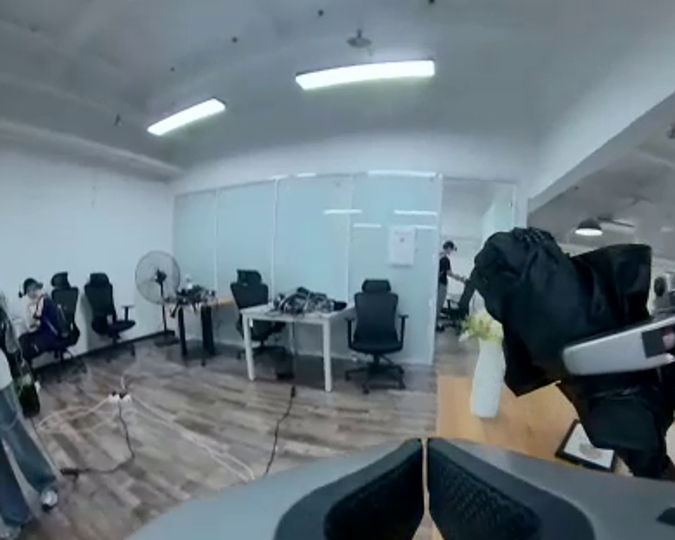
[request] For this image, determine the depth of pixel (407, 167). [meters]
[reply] 3.22
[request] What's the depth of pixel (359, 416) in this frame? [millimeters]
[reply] 1969
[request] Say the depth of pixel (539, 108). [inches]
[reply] 95
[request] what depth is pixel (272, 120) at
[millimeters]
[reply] 3890
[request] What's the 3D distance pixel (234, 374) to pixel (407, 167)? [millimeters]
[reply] 3239
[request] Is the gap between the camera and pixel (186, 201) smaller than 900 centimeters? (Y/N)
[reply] Y.
